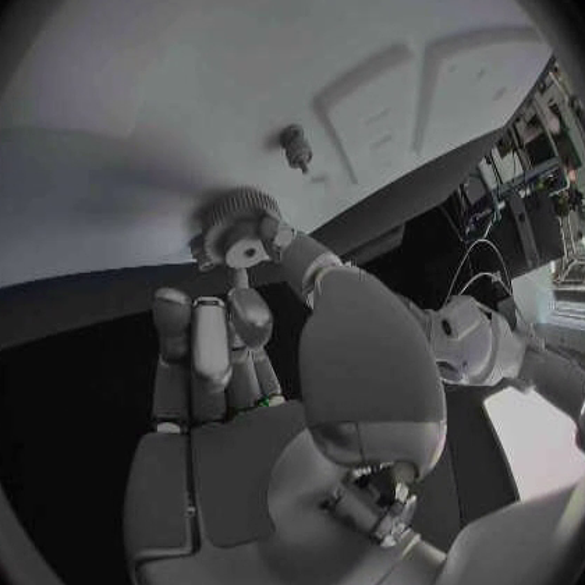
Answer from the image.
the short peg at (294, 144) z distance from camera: 8.3 centimetres.
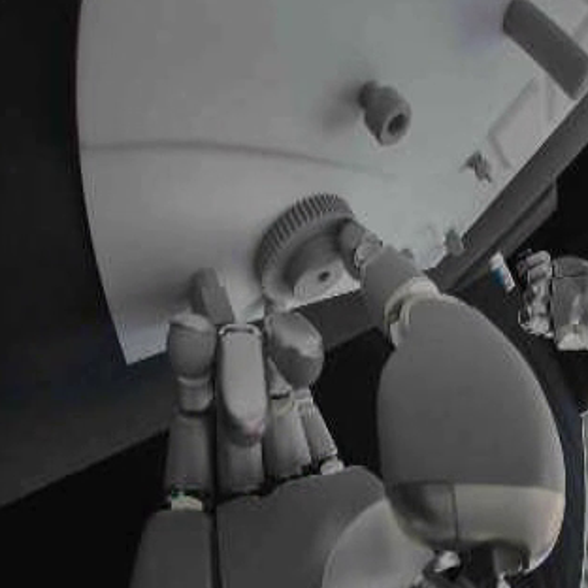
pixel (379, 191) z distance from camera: 13.5 centimetres.
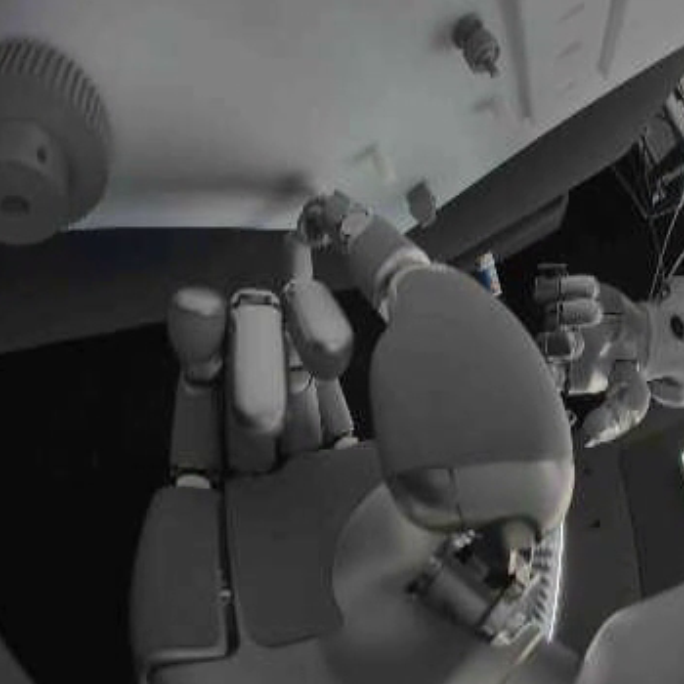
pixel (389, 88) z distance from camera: 8.6 centimetres.
